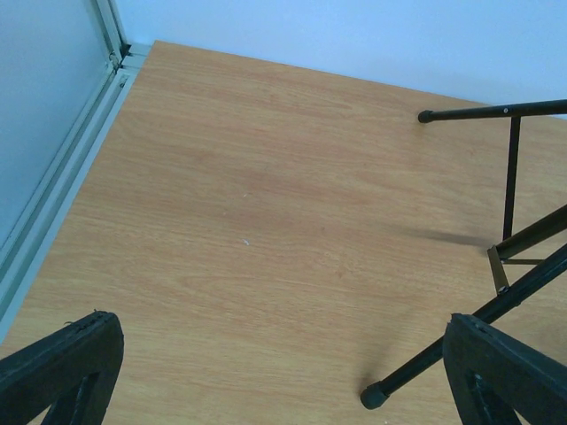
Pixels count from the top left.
What depth would a depth sensor at the camera report for the spot at pixel (488, 81), in m? Number only.
Answer:
0.515
Could you estimate how far the spot at pixel (235, 142) is from the camera, in m? Number only.
Answer:
0.452
Can you see whether the spot at pixel (33, 357) or the spot at pixel (442, 64) is farther from the camera?
Answer:
spot at pixel (442, 64)
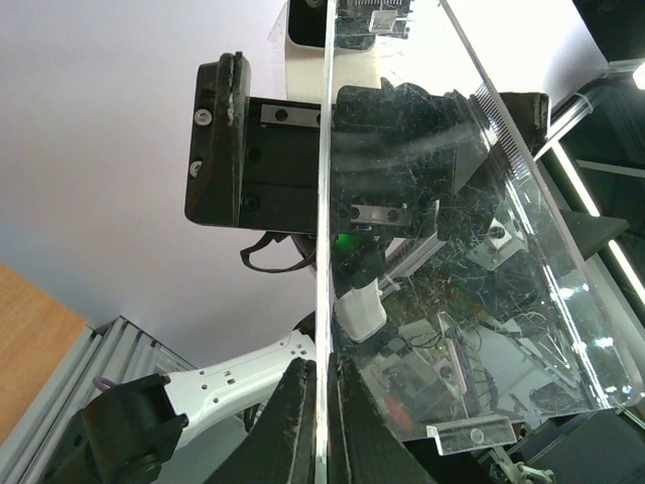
What depth would a depth sensor at the camera report for the spot at pixel (69, 202), in m? Number only.
Answer:
0.593
Could you estimate how far the spot at pixel (33, 331) is from the camera, in m? Number only.
Answer:
0.514
Can you see whether the spot at pixel (65, 427) or the spot at pixel (260, 212) is farther from the camera?
Answer:
spot at pixel (65, 427)
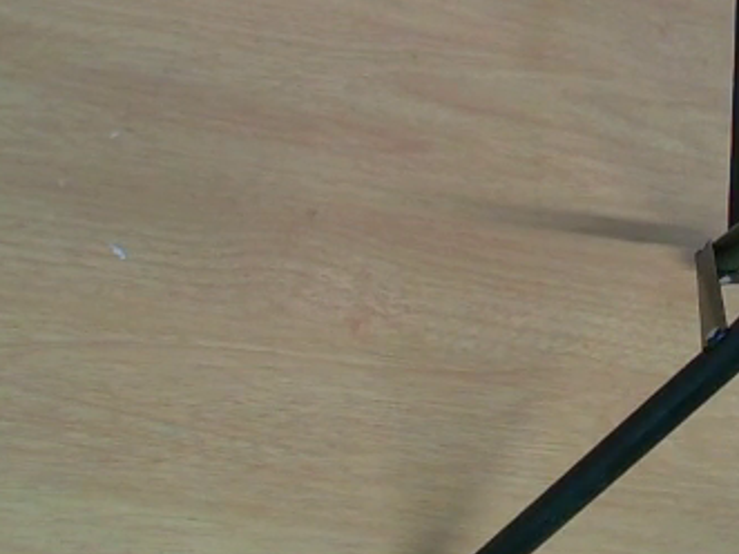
What depth would a depth sensor at the camera report for the spot at pixel (577, 148), in m? Number only.
Answer:
0.470
Could you estimate how far the spot at pixel (369, 342) is from the camera, in m? Number only.
Answer:
0.397
